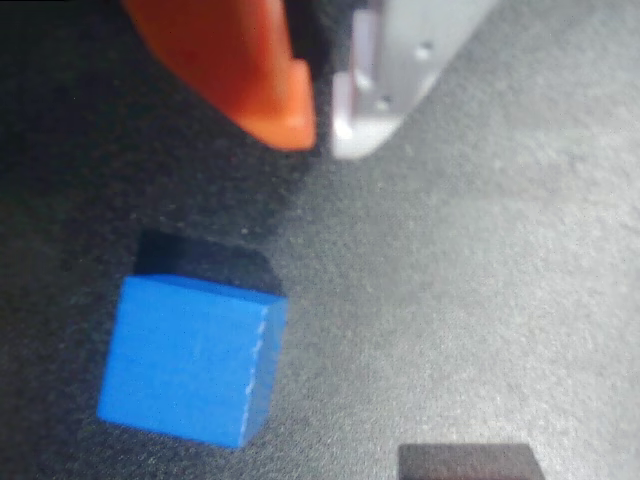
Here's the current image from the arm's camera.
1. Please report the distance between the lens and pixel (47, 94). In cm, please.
9.7 centimeters
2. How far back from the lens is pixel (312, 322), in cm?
9.4 centimeters
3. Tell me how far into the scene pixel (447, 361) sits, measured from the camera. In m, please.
0.094 meters
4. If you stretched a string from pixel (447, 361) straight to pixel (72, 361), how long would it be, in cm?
5.6 centimeters
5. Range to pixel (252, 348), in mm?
82 millimeters
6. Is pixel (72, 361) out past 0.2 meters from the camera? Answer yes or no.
no
